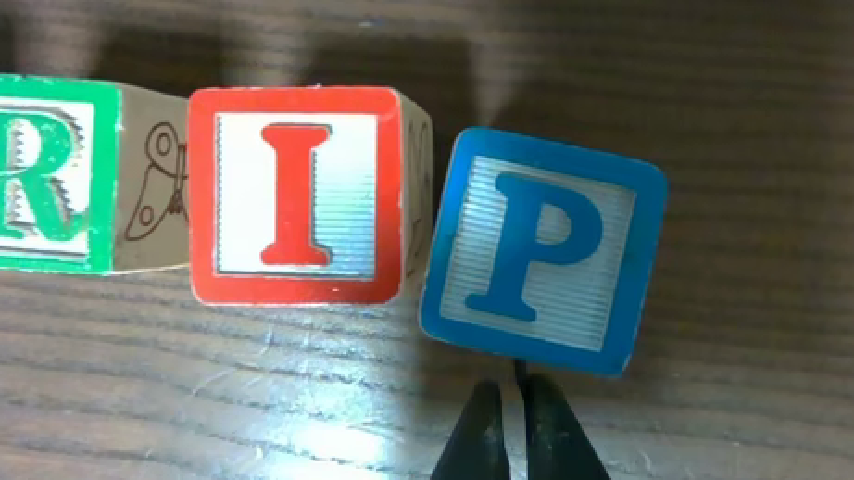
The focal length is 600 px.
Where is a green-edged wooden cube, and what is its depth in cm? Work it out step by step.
Location: (49, 152)
Opposite edges: (46, 271), (59, 79)
Span in the image = √((59 − 46)² + (271 − 79)²) = 192 px
Real span ≈ 2.7 cm
Depth = focal length × real span / span in the image = 600 × 2.7 / 192 = 8.4 cm
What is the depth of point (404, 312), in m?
0.113
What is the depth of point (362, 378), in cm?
11.4
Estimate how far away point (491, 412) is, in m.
0.080
